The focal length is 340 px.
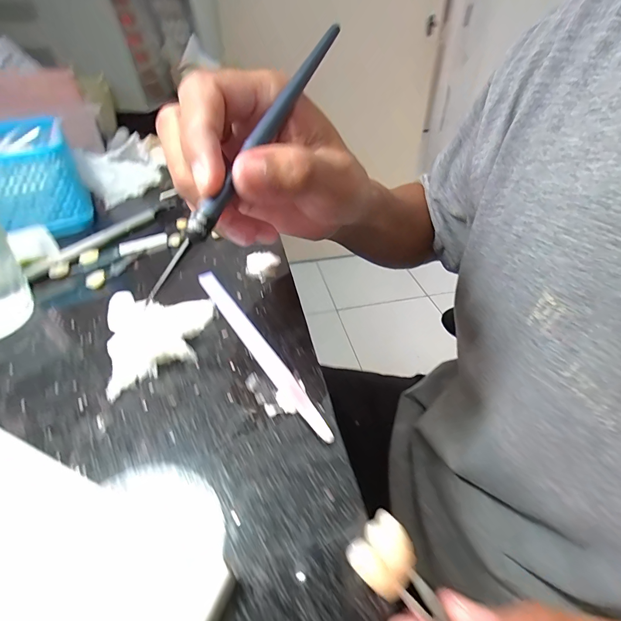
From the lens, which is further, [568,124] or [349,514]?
[568,124]

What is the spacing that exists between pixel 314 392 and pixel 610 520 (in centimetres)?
16.1

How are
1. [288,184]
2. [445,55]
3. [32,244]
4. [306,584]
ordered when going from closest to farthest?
1. [306,584]
2. [288,184]
3. [32,244]
4. [445,55]

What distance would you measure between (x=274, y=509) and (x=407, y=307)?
1379mm

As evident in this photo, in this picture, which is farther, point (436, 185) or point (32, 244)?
point (436, 185)

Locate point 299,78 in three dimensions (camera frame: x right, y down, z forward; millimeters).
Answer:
(-5, -105, 152)

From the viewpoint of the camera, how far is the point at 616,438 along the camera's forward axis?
15.6 centimetres

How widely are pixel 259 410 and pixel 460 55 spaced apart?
5.183 ft

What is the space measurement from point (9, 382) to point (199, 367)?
9.1cm

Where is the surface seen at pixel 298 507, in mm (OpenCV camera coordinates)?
(-4, 70, 119)

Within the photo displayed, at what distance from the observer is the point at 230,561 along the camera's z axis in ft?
0.348

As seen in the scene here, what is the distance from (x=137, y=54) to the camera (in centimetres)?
60.2

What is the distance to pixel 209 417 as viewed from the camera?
14.6 centimetres

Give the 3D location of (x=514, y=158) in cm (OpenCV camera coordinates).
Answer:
(13.8, -10.3, 22.8)

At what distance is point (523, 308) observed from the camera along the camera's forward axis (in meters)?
0.205

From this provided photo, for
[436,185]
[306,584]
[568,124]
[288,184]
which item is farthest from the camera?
[436,185]

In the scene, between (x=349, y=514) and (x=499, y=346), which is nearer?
(x=349, y=514)

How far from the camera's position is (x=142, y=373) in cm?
16.0

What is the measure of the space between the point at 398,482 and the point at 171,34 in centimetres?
88.4

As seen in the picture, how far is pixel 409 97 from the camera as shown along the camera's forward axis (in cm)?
125.3

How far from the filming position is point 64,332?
190 millimetres

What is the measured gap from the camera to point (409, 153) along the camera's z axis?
4.569 ft

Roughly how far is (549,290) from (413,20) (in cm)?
133.6
